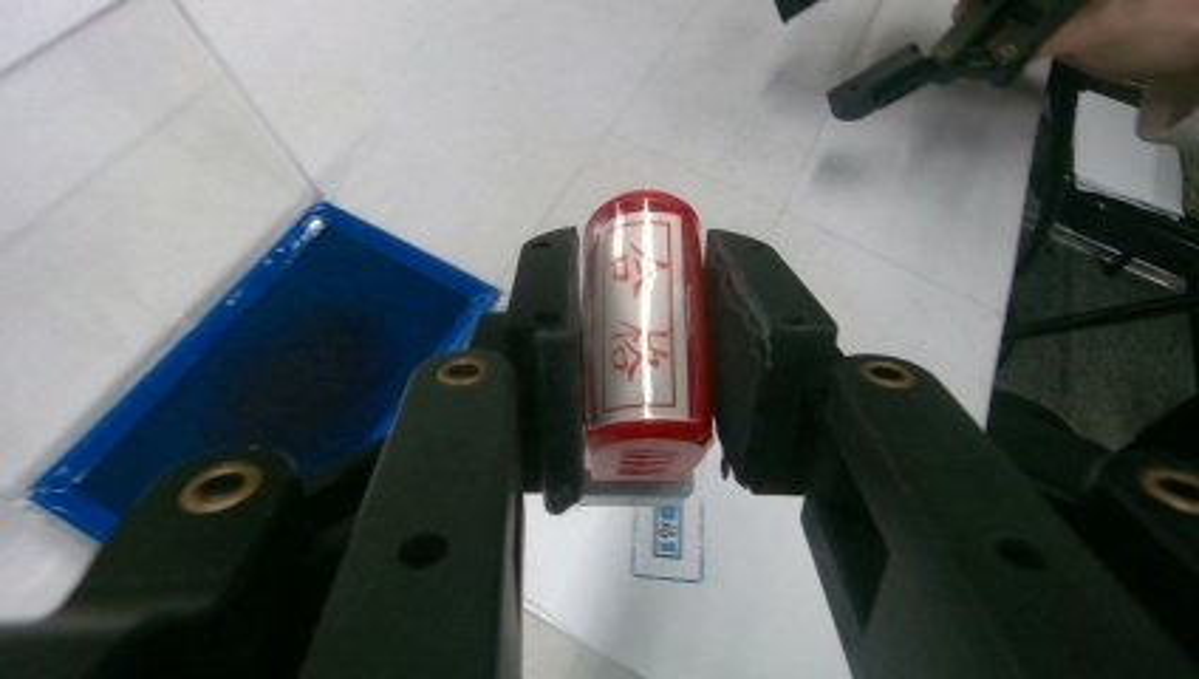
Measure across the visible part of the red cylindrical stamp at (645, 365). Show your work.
Physical span ≈ 5.1 cm
Edges: (638, 193), (651, 479)
Apparent span = √((651 − 638)² + (479 − 193)²) = 286 px
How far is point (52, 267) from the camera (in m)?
0.23
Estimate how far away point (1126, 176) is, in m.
0.70
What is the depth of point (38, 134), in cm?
25.8
